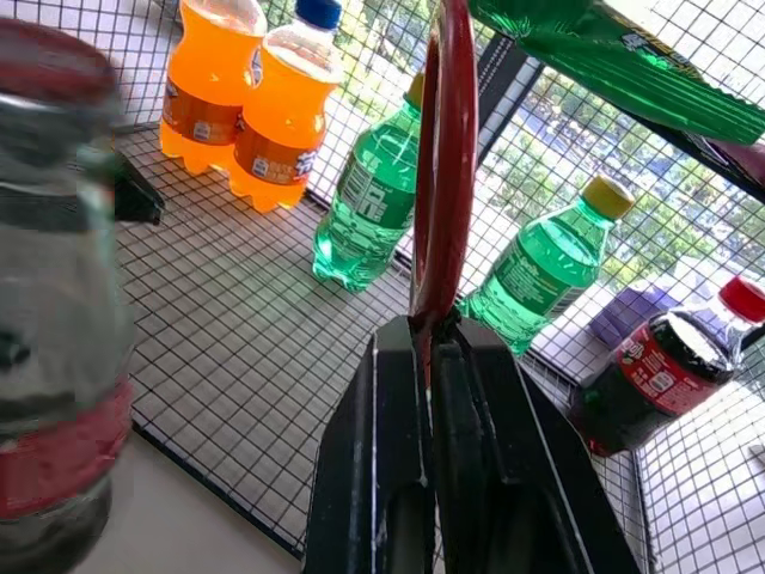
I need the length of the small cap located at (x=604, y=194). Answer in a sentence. I'd put the small cap located at (x=604, y=194) at 1.2 inches.
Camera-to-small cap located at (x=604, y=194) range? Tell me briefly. About 11.6 inches.
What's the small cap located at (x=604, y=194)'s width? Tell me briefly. About 0.8 inches across.
